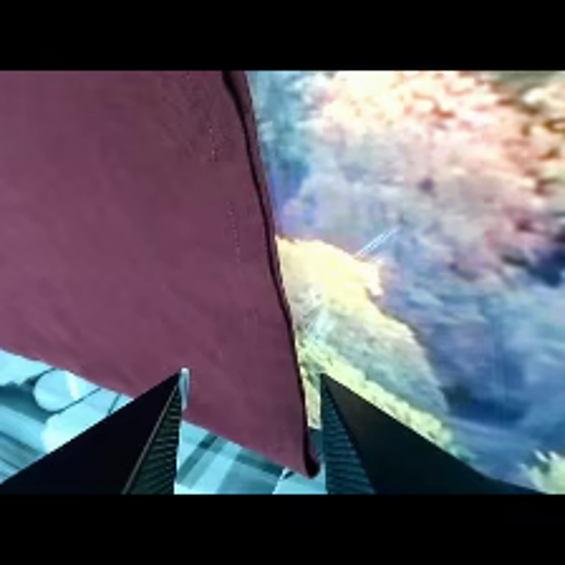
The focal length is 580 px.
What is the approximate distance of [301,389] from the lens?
0.23 metres

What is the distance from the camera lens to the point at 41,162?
11.44 inches

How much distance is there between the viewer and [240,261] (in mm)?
219

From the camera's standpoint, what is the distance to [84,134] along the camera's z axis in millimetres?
253

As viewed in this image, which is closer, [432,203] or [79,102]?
[432,203]

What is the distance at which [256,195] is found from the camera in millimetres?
202

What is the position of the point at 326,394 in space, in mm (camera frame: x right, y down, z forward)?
(26, 26, 183)

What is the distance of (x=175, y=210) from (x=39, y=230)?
0.418 ft

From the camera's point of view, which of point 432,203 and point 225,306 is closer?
point 432,203

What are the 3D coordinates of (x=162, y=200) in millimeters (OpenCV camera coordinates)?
(-34, -46, 235)

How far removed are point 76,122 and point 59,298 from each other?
0.406 ft

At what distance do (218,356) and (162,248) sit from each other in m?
0.05

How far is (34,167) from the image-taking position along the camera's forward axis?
0.978 feet

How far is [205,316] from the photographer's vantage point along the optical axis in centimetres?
24.8

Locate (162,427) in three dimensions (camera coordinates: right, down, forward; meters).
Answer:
(-0.024, 0.033, 0.166)

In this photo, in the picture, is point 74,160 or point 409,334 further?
point 74,160

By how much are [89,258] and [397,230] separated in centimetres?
17.4

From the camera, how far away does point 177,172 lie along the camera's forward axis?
0.22m

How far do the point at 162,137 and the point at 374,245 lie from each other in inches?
3.63

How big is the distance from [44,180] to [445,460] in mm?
243

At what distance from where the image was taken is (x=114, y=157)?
0.807 feet
